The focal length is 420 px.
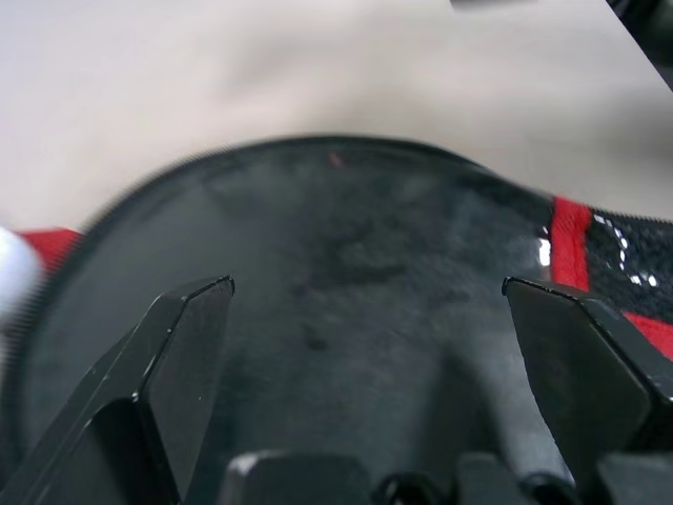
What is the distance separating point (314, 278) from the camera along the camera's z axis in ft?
0.473

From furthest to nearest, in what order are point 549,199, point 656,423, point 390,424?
point 549,199, point 390,424, point 656,423

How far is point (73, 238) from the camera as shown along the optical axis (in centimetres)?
15.4

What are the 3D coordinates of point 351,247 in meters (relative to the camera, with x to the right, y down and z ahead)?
(0.006, -0.003, 0.154)

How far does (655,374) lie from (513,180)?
0.143 metres

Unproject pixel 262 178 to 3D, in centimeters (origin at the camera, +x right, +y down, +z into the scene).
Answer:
(-3.1, -3.2, 17.3)

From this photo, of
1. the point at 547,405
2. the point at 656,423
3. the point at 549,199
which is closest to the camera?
the point at 656,423

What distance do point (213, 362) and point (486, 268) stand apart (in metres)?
0.099

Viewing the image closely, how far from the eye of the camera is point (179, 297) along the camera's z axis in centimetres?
7.9

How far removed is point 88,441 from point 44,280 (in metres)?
0.112

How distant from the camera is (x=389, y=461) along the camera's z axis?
107 millimetres

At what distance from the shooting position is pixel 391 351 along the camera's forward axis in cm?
12.6

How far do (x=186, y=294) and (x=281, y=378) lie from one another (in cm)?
4.8

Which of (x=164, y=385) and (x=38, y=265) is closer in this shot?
(x=164, y=385)

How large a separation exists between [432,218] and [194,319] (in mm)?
107

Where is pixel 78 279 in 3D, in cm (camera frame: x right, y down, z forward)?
(-8.9, 0.8, 14.2)

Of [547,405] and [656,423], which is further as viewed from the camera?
[547,405]

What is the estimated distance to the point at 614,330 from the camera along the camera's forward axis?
0.069 meters

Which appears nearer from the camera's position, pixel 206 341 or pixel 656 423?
pixel 656 423

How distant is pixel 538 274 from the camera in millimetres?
142

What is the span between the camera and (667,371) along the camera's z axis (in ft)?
0.203

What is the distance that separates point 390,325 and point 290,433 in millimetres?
45

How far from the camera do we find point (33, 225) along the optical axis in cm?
16.5
